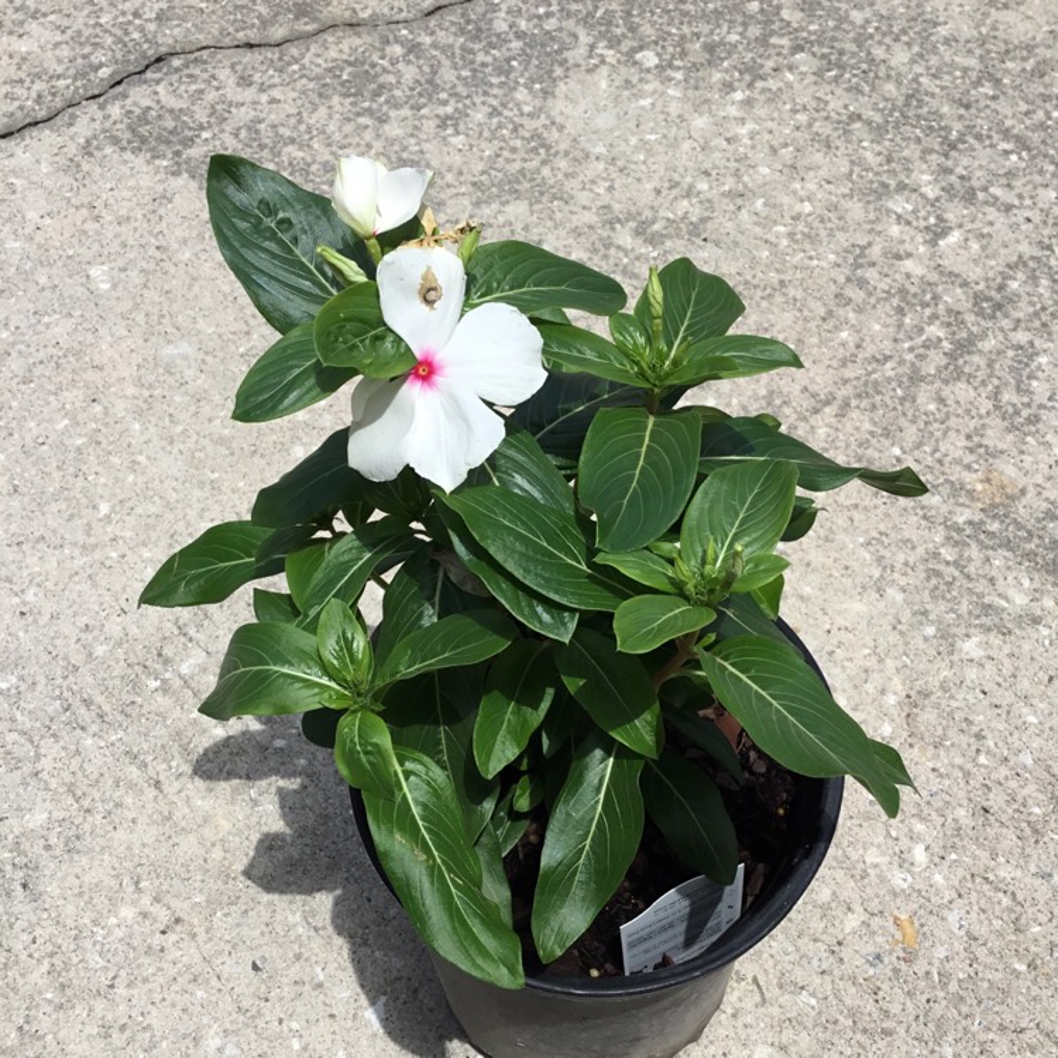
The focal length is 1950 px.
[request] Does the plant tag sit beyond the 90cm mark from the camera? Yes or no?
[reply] No
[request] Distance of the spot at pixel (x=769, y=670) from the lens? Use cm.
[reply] 55.2cm
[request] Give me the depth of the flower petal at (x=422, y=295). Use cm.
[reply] 50.8cm
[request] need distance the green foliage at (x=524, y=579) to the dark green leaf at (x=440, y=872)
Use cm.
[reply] 9.1cm
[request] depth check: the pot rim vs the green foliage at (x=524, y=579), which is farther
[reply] The pot rim
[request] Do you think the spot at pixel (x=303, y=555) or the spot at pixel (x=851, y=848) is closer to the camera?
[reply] The spot at pixel (x=303, y=555)
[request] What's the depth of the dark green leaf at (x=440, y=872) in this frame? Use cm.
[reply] 56.3cm
